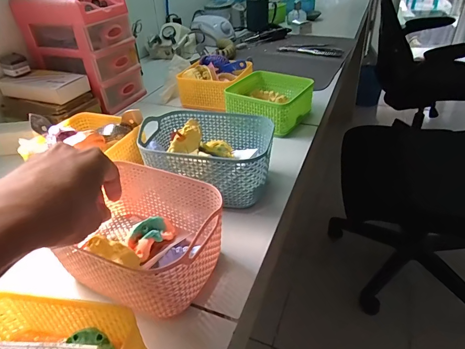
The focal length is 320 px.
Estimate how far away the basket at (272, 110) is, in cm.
60.1
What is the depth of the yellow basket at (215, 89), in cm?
67.8
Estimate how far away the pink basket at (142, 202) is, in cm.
32.9
